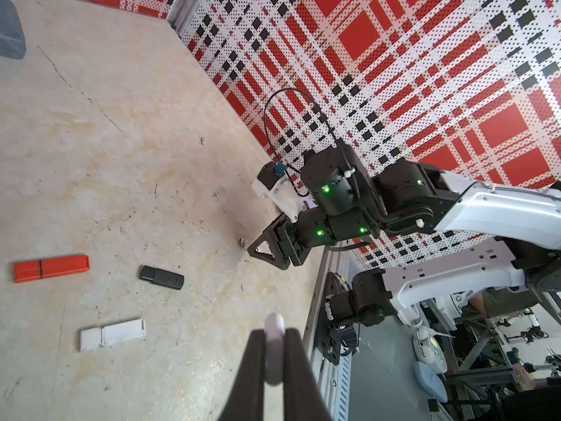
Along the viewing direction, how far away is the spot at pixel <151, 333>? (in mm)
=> about 273 millimetres
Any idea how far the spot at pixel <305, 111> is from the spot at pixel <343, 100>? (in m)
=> about 0.106 metres
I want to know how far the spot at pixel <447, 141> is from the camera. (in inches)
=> about 24.0 inches
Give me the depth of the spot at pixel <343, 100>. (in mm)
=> about 638 millimetres
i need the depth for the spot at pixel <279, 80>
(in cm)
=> about 66.4 centimetres
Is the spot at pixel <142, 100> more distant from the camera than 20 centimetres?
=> yes
